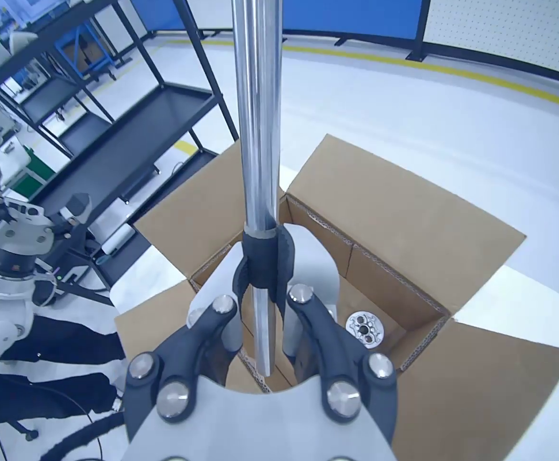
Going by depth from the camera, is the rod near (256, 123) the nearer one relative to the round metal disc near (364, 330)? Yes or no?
Yes
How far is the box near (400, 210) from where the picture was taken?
32.0 cm
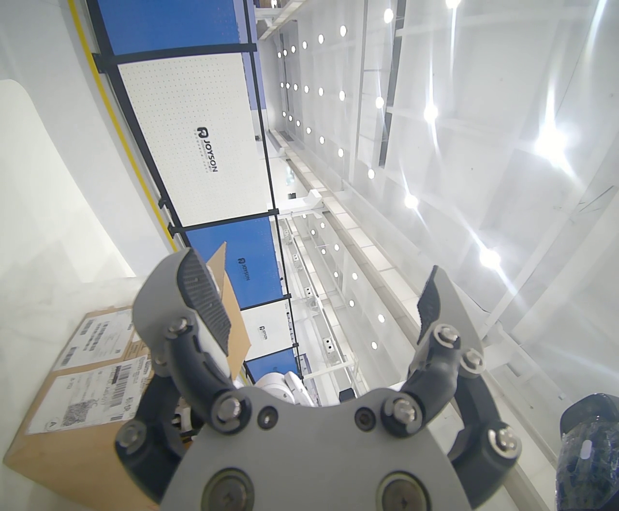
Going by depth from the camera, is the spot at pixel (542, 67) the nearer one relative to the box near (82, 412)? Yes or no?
No
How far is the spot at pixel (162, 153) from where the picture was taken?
202.3 cm
